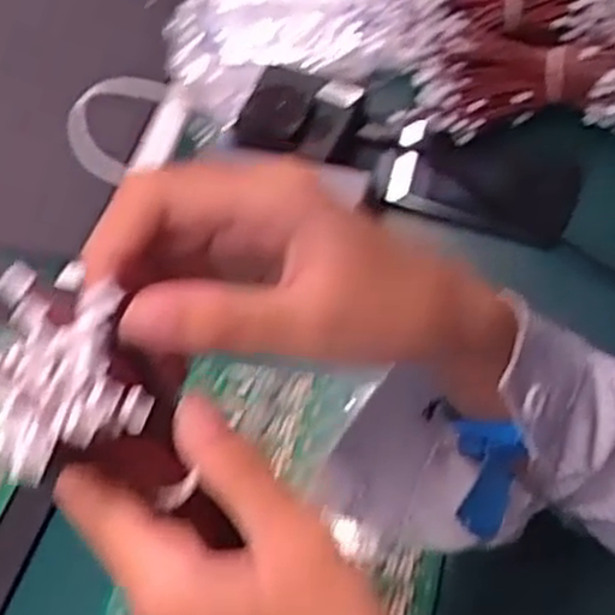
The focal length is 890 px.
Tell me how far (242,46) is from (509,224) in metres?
0.258

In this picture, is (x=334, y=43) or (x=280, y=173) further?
(x=334, y=43)

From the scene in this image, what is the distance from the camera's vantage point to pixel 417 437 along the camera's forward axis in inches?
16.64

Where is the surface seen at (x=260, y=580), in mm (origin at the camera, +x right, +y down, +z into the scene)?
(-13, 74, 245)

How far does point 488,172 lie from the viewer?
1.988 ft

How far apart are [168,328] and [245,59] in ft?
1.556

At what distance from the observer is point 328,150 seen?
61.7 cm

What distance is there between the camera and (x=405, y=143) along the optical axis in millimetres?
617

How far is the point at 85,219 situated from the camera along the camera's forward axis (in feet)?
3.609

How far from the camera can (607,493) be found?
407 mm

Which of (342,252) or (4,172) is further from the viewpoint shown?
(4,172)

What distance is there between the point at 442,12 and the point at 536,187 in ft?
0.504

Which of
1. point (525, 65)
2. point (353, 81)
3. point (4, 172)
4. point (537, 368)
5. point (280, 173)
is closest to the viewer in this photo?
point (280, 173)

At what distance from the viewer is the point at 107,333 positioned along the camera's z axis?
0.784ft

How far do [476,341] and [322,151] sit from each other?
343 millimetres

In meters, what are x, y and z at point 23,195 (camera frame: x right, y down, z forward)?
(-0.343, -0.136, 1.088)

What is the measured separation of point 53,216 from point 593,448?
87.0 centimetres

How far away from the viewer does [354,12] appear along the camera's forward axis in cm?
68.6

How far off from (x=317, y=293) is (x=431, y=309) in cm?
3.8

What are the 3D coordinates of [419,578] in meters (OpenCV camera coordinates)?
(0.059, 0.142, 0.470)

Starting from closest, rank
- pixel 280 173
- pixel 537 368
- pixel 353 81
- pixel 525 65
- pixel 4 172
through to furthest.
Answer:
pixel 280 173, pixel 537 368, pixel 525 65, pixel 353 81, pixel 4 172

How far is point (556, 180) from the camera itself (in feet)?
1.937

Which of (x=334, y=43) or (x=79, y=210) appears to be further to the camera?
(x=79, y=210)
